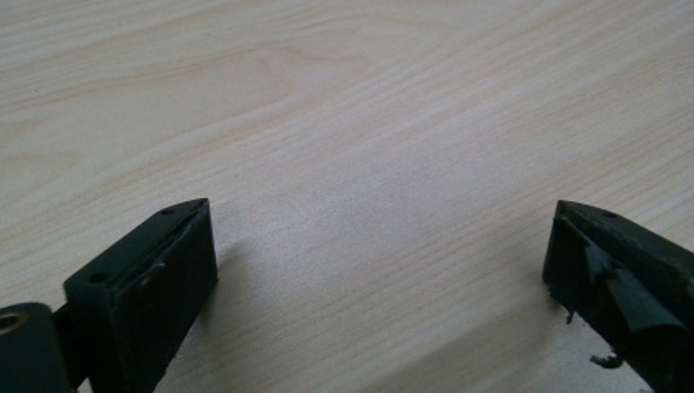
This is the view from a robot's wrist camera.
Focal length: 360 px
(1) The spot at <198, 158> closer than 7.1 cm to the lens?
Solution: Nope
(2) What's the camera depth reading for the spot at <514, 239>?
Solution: 10.5 cm
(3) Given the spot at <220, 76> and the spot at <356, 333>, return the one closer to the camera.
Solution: The spot at <356, 333>
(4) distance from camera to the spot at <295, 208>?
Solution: 11.0 cm
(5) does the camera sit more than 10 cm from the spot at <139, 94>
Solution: Yep
